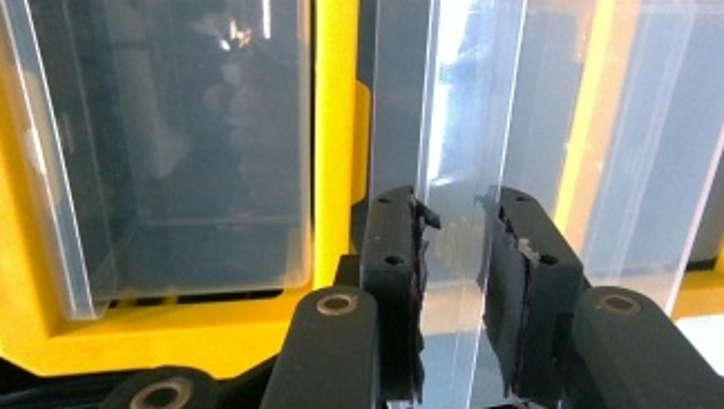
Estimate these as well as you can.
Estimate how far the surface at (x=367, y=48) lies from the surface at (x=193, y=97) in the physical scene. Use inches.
About 2.2in.
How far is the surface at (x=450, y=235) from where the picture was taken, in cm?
It's about 9.3cm away.
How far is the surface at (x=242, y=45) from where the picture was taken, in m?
0.151m from the camera.
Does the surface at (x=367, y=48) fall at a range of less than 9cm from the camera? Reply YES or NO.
NO
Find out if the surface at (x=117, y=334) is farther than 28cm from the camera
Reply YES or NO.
NO
